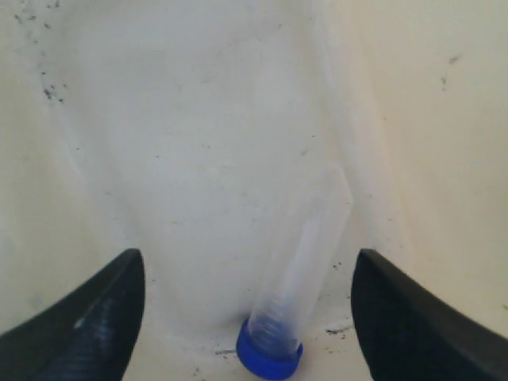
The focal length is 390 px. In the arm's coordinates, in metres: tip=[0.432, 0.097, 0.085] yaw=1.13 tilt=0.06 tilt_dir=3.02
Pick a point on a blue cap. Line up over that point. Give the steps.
Blue cap: pixel (271, 357)
Where the gripper would land: (252, 193)
Gap right in the picture ≈ 0.012 m
Gap up in the picture ≈ -0.079 m
Picture right, in the arm's axes = (cos(yaw), sin(yaw)) = (cos(1.13), sin(1.13)) = (0.427, 0.904)
Picture up, in the arm's axes = (-sin(yaw), cos(yaw)) = (-0.904, 0.427)
Move = gap right × picture right + gap up × picture up = 0.012 × (0.427, 0.904) + (-0.079) × (-0.904, 0.427) = (0.077, -0.023) m
New position = tip + move = (0.432, 0.097) + (0.077, -0.023) = (0.509, 0.074) m
Distance to move = √(0.077² + (-0.023)²) = 0.080 m
Lined up before moving (within 0.02 m)? 0.080 ≥ 0.02, so no
